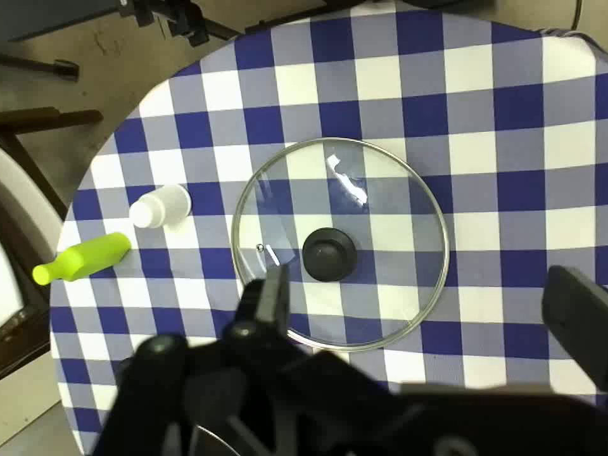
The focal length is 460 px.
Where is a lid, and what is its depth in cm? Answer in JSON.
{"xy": [339, 214], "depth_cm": 51.1}
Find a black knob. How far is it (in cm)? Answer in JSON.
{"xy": [328, 251], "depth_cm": 46.5}
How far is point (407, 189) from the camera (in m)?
0.48
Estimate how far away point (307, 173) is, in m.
0.51
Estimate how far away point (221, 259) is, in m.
0.57
